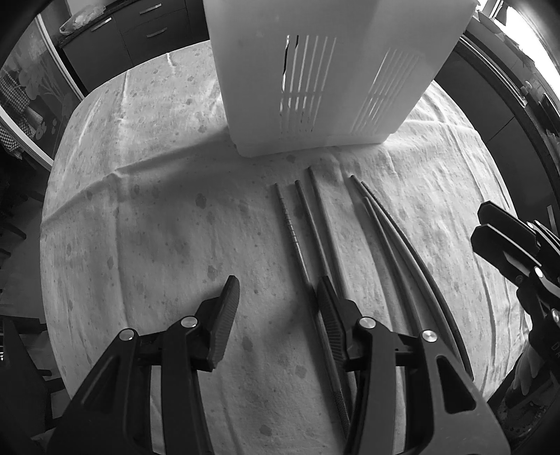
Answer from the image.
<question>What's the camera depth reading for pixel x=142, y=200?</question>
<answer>Roughly 0.140 metres</answer>
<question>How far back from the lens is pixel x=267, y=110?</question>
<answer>Roughly 0.108 metres</answer>
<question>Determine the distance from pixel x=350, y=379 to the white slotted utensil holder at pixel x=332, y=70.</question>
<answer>Roughly 0.180 metres</answer>
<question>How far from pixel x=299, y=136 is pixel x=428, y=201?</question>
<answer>Roughly 0.122 metres</answer>
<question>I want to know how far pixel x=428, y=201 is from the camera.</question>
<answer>Roughly 0.151 metres</answer>
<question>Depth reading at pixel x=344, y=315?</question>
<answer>Roughly 0.084 metres</answer>
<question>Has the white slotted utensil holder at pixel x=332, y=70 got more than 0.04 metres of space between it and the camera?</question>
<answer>Yep</answer>
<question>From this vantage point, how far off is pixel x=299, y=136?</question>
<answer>Roughly 0.137 metres</answer>
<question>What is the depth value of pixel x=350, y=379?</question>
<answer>Roughly 0.110 metres</answer>
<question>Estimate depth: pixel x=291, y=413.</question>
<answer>Roughly 0.103 metres</answer>
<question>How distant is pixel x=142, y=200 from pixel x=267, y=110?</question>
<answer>Roughly 0.111 metres</answer>
